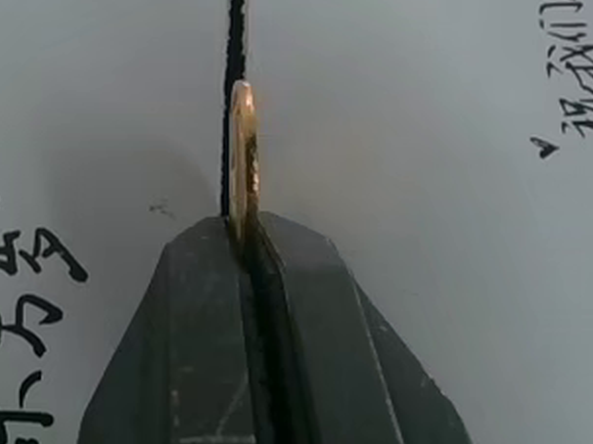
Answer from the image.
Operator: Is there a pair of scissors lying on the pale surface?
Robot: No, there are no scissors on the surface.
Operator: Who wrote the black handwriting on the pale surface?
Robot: Can't tell from the photo
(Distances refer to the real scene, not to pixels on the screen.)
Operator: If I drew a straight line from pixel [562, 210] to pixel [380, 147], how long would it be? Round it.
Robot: roughly 3 cm
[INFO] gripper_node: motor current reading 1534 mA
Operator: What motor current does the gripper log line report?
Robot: 1534 mA
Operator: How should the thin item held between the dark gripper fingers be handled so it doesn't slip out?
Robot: Keep a firm, steady grip
